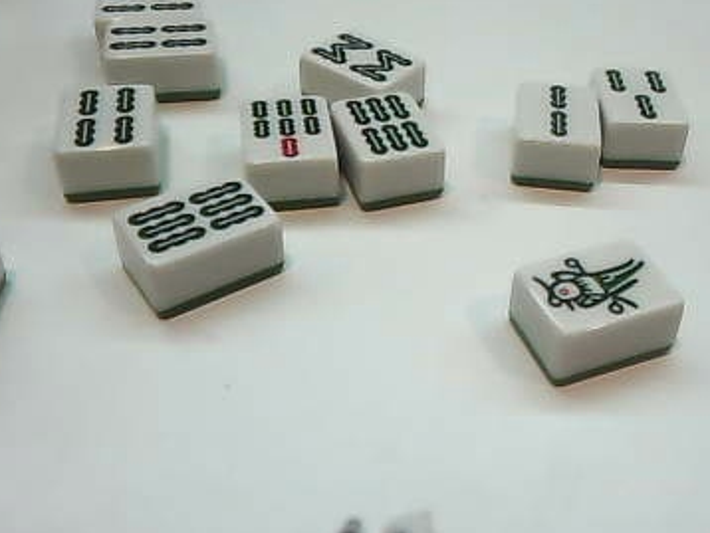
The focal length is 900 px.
Compare the depth of the table at column 463, row 506 and the loose tiles at column 199, row 246; which is closer to the camera? Answer in a sentence.
Answer:
Of the table at column 463, row 506 and the loose tiles at column 199, row 246, the camera is closer to the table.
What is the depth value of the spot at column 546, row 488? Answer in a sentence.
Answer:
The spot at column 546, row 488 sits 0.240 m from the camera.
What distance separates the spot at column 681, row 316 from the camera? Answer in a sentence.
Answer:
In camera coordinates, the spot at column 681, row 316 has a depth of 0.265 m.
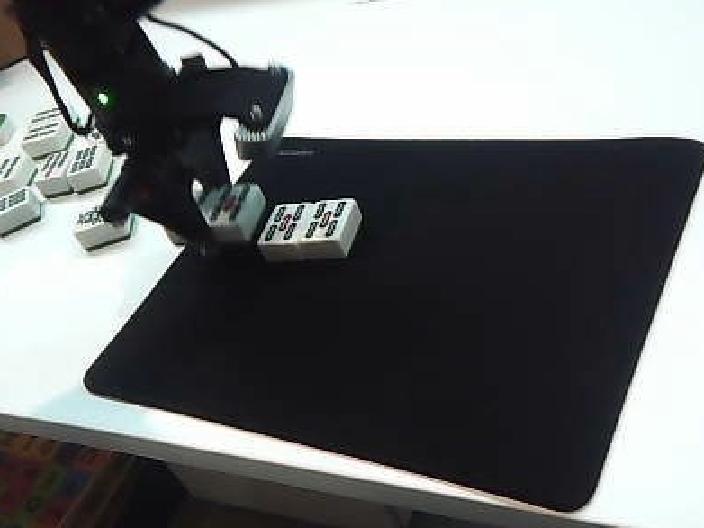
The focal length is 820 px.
What is the depth value of the spot at column 526, row 453? Answer in a sentence.
Answer:
The spot at column 526, row 453 sits 0.419 m from the camera.
What distance separates the spot at column 692, row 45 from the camera? Answer in a sentence.
Answer:
In camera coordinates, the spot at column 692, row 45 has a depth of 0.638 m.
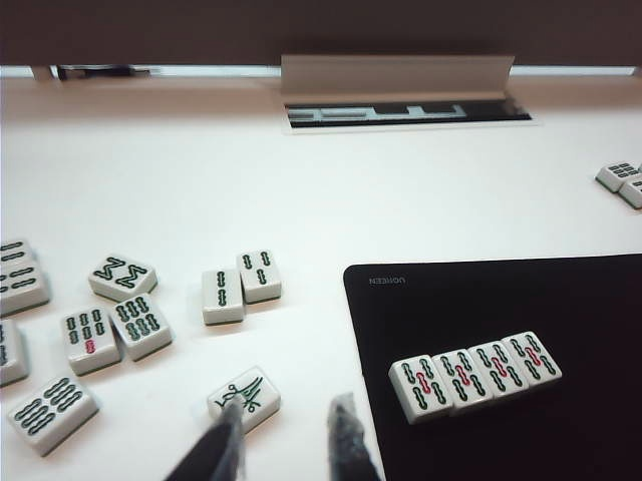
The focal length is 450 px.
What is the depth value of the spot at column 595, row 410? Answer in a sentence.
Answer:
The spot at column 595, row 410 sits 0.372 m from the camera.
What distance separates the loose tile at column 246, row 396 from the camera? Answer in a sentence.
Answer:
In camera coordinates, the loose tile at column 246, row 396 has a depth of 0.328 m.
